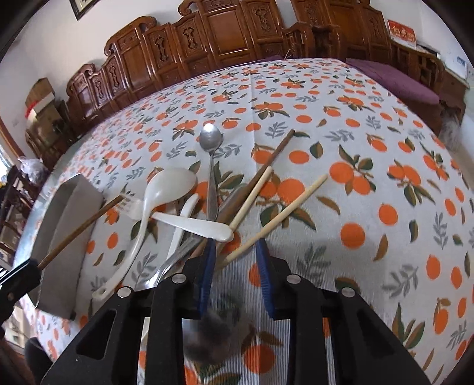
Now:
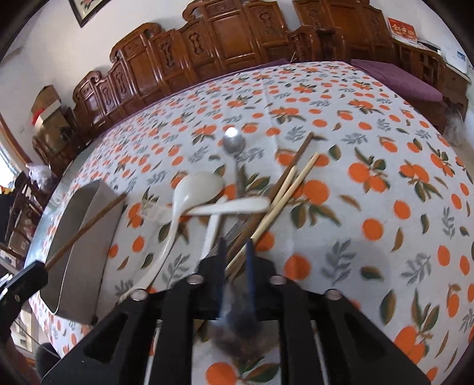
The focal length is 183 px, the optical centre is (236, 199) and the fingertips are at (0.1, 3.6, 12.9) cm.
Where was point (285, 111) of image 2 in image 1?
[268, 106]
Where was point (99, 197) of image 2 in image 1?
[78, 192]
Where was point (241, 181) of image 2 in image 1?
[214, 178]
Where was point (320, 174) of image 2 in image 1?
[298, 172]
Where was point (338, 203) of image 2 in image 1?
[315, 204]
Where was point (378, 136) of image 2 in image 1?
[366, 134]
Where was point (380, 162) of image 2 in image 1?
[367, 161]
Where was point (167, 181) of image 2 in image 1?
[144, 177]
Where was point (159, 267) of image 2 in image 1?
[129, 265]
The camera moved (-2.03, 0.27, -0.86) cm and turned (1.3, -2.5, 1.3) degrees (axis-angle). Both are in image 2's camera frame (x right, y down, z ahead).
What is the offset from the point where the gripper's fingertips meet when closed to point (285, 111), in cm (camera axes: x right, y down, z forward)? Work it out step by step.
Same point in image 1: (268, 106)
Lens distortion: too large to triangulate
Depth ≈ 26.0 cm
Right of the camera ≈ 7.8 cm
Down from the camera ≈ -14.1 cm
Offset = (right, down, depth) - fingertips = (7.8, -14.1, 26.0) - (0.1, 3.6, 12.9) = (7.7, -17.7, 13.1) cm
Between the fingers? no
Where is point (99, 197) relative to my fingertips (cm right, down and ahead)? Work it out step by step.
Same point in image 1: (78, 192)
Lens distortion: too large to triangulate
Depth ≈ 19.3 cm
Right of the camera ≈ -18.2 cm
Down from the camera ≈ -0.4 cm
Offset = (right, down, depth) - fingertips = (-18.2, -0.4, 19.3) - (0.1, 3.6, 12.9) = (-18.3, -4.0, 6.4) cm
Between the fingers? no
